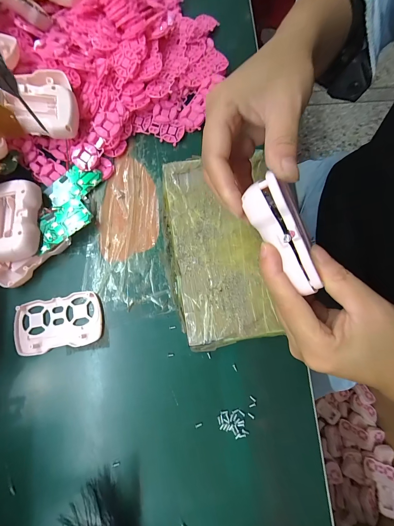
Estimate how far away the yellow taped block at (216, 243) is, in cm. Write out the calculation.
Endpoints: (194, 159), (236, 342)
Physical size ~ 20.5 cm
Size in pixels = sqrt((236 - 194)**2 + (342 - 159)**2) = 188 px
Focal length ~ 250 px
Distance from the camera = focal length * physical size / size in pixels = 250 * 20.5 / 188 = 27.3 cm
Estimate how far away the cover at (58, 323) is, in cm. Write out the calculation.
Endpoints: (13, 332), (103, 314)
Physical size ~ 9.6 cm
Size in pixels = sqrt((103 - 13)**2 + (332 - 314)**2) = 92 px
Distance from the camera = focal length * physical size / size in pixels = 250 * 9.6 / 92 = 26.1 cm
